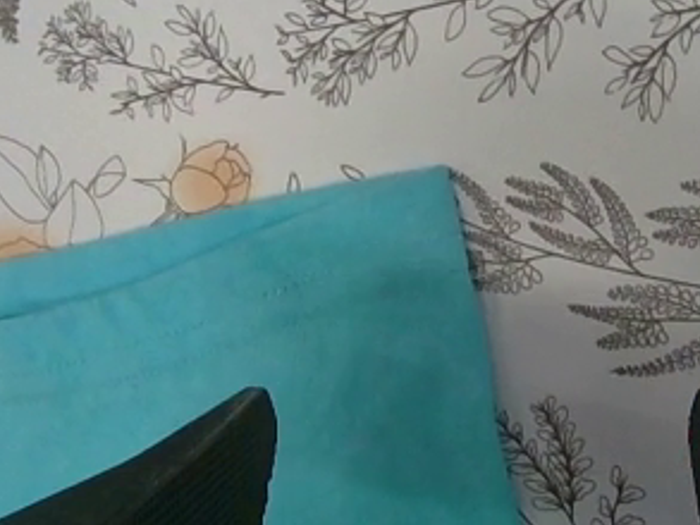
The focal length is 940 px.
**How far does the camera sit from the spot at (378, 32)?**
18.1 centimetres.

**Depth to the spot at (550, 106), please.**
16.7 centimetres.

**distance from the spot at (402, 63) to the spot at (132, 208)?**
6.7 centimetres.

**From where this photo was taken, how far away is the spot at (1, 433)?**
22.4 centimetres.

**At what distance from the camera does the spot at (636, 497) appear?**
16.3 centimetres.

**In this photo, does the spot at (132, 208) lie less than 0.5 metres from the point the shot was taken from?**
Yes.

